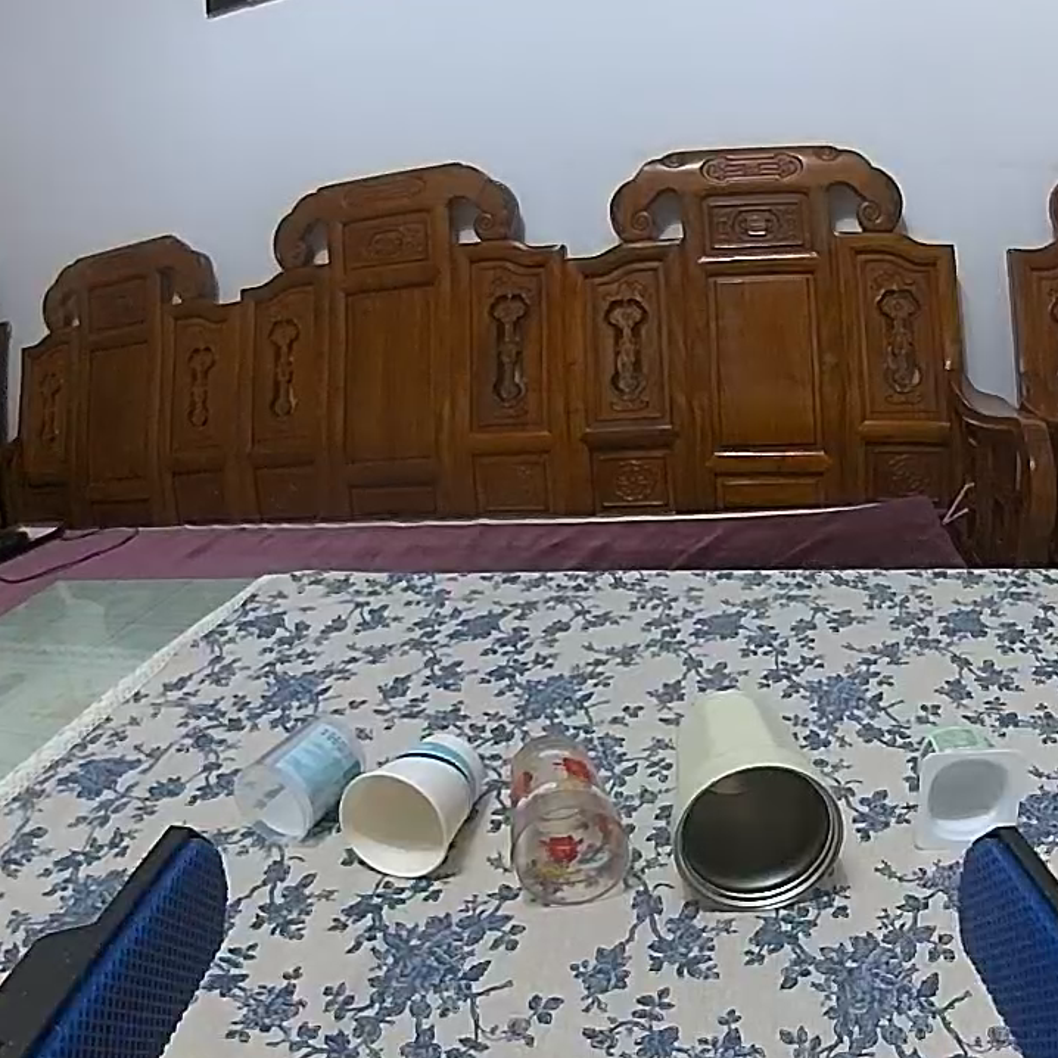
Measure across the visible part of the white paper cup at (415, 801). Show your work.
Actual span ≈ 6.5 cm
Opposite edges: (363, 774), (462, 826)
Apparent span = sqrt((462 - 363)^2 + (826 - 774)^2) = 112 px
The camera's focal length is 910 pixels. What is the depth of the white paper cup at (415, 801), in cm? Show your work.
Distance = focal length * actual span / apparent span = 910 * 6.5 / 112 = 52.8 cm
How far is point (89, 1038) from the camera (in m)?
0.07
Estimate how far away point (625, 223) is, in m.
1.55
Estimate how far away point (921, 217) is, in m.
1.46
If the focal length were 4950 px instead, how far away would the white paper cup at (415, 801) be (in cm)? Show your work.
Distance = focal length * actual span / apparent span = 4950 * 6.5 / 112 = 287.3 cm
